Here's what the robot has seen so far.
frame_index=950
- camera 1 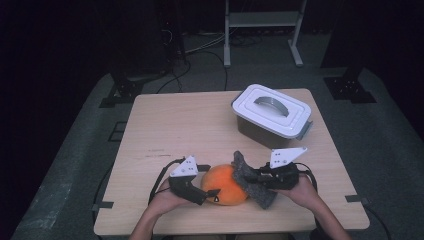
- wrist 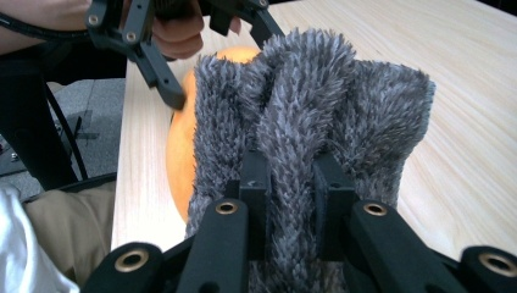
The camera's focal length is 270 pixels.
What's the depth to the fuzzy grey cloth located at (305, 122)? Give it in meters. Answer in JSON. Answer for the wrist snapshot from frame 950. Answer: {"estimate_m": 0.086}
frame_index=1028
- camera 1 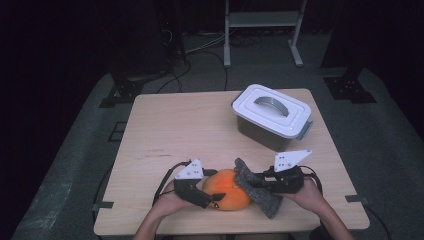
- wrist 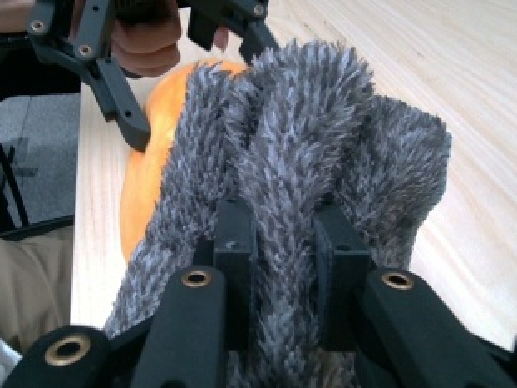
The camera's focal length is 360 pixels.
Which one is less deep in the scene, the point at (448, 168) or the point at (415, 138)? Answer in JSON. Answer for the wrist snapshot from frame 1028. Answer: {"estimate": "point at (415, 138)"}
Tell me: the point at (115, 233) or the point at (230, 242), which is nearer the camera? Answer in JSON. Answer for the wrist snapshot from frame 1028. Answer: {"estimate": "point at (230, 242)"}
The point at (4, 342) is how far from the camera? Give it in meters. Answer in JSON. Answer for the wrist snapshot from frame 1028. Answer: {"estimate_m": 0.279}
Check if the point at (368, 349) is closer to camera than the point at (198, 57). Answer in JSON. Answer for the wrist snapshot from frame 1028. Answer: {"estimate": true}
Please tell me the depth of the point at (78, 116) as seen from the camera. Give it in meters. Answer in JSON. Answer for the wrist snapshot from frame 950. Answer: {"estimate_m": 1.338}
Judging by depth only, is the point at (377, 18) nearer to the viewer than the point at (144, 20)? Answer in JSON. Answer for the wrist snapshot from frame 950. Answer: {"estimate": false}
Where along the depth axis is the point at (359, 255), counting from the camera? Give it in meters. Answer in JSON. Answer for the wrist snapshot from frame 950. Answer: {"estimate_m": 0.066}
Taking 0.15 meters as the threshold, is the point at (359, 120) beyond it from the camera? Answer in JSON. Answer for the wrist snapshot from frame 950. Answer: {"estimate": false}
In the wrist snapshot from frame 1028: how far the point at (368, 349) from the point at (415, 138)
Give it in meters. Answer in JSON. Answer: {"estimate_m": 0.055}
